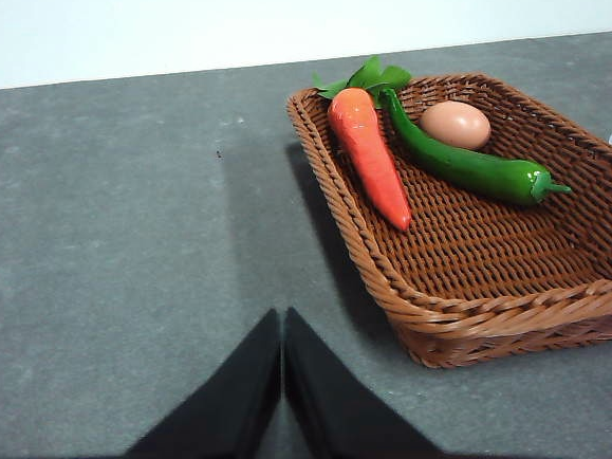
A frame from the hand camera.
If you packed items into a bag while scanning the picture left to right, would the green pepper seen at (x=513, y=181) go in after the red-orange carrot seen at (x=353, y=117)?
[1] no [2] yes
2

Tapping the green pepper seen at (x=513, y=181) on its left edge sends it which way, away from the centre or toward the centre of the image?
[1] toward the centre [2] away from the centre
2

With the camera looking straight north, which compass direction, east or west, leads from the small tan egg-like ball seen at (x=459, y=125) toward the red-orange carrot seen at (x=353, y=117)?
[1] east [2] west
2

